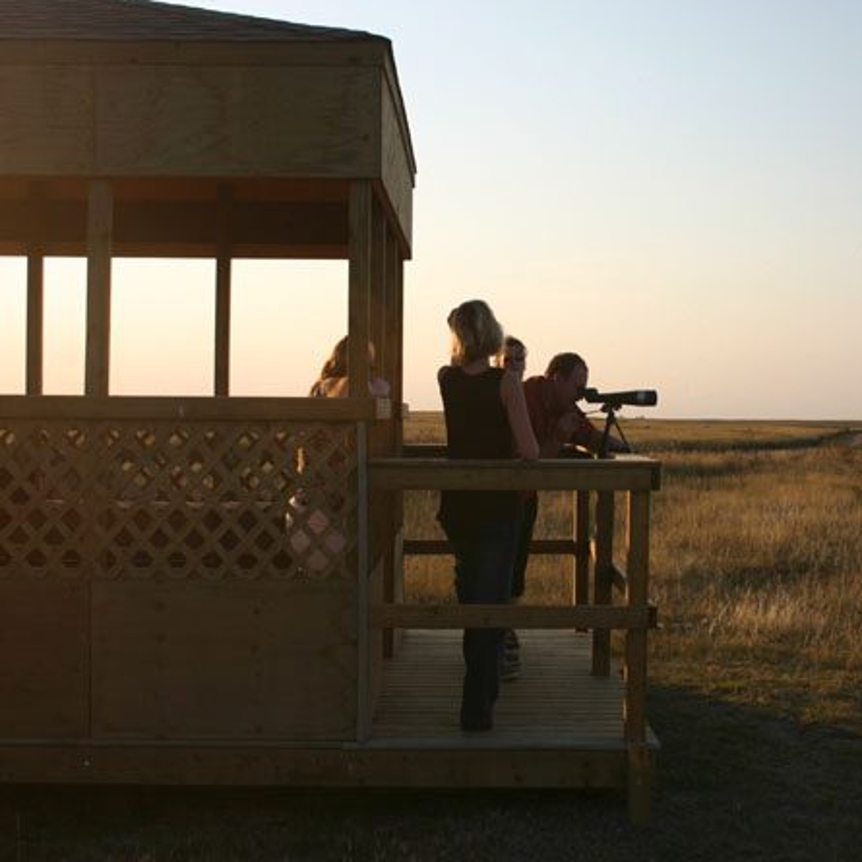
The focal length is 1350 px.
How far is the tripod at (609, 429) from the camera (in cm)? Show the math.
Opposite edges: (614, 403), (614, 454)
Real span ≈ 25.8 cm
Span in the image = 454 - 403 = 51 px
Depth = focal length · real span / span in the image = 1350 · 25.8 / 51 = 682.9 cm
